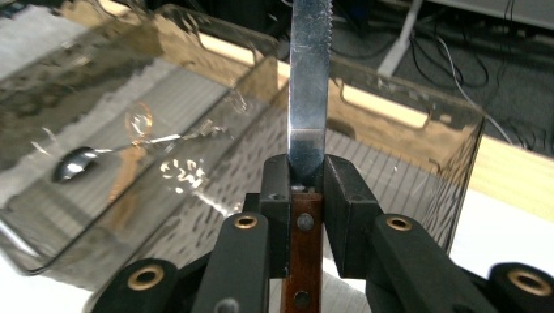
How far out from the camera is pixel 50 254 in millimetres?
209

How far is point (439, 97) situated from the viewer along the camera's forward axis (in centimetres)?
22.3

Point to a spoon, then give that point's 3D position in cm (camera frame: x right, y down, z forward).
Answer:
(73, 162), at (-20.0, 0.6, 27.9)

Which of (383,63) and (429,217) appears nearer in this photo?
(429,217)

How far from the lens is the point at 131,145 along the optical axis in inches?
11.75

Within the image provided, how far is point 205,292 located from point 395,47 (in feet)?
5.331

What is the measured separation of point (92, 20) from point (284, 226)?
0.536 meters

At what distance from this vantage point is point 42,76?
0.277 m

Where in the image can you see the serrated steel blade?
(310, 78)

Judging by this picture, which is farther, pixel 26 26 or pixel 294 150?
pixel 26 26

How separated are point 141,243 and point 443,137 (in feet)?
0.874

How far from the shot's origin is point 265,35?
283 millimetres

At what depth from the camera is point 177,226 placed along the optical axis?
0.233m

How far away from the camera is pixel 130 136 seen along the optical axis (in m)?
0.309

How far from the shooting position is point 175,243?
0.737 ft

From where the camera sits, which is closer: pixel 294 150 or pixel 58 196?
pixel 294 150

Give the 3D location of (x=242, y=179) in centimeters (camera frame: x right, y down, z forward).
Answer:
(-3.0, 2.0, 24.8)

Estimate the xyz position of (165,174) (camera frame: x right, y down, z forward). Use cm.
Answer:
(-8.3, 1.3, 21.2)

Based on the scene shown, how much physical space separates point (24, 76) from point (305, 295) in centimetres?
32.6
